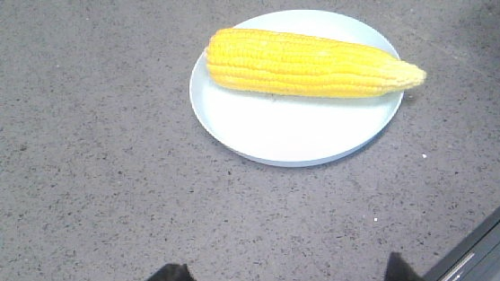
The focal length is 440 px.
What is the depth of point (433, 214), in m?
0.32
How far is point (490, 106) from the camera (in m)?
0.37
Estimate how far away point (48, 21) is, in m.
0.48
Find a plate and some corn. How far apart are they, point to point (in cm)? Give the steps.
Plate: pixel (278, 130), depth: about 36.8 cm
Corn: pixel (248, 58), depth: about 36.0 cm
Gap across the image: about 6.2 cm
Depth gap = 36.8 - 36.0 = 0.8 cm
Straight-line distance = sqrt(gap across the image^2 + depth gap^2) = sqrt(6.2^2 + 0.8^2) = 6.3 cm
